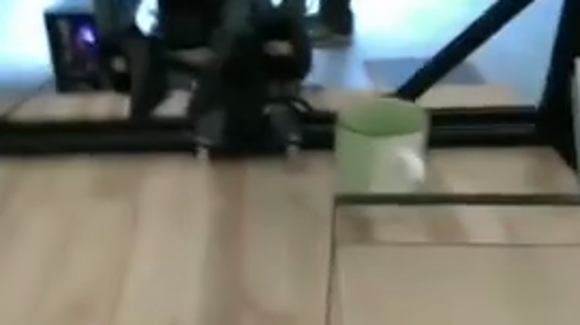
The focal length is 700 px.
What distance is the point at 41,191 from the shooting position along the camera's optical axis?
30.18 inches

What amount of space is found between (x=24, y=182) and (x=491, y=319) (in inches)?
23.17

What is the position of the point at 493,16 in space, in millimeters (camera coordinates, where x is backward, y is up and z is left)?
(-819, 157, -218)

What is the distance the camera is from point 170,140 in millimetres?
855

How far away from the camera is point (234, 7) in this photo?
582 mm

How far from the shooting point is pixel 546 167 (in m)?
0.83

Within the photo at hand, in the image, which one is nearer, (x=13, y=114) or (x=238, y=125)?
(x=238, y=125)

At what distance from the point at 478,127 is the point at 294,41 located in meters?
0.41

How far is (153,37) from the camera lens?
58.3cm

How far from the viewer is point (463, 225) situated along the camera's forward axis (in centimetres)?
72.6

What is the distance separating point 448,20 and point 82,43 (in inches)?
80.55

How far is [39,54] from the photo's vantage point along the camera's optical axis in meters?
3.57

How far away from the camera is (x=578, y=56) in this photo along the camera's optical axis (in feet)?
2.70

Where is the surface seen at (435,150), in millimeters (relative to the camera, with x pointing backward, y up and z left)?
(-870, 11, -171)

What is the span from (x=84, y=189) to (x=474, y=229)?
42.2cm

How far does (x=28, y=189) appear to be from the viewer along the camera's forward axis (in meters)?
0.77

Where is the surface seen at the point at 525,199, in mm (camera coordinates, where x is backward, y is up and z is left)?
(-763, -42, -243)

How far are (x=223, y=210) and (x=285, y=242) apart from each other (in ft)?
0.29

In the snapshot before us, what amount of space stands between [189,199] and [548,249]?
0.42 metres

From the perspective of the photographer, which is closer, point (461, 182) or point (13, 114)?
point (461, 182)
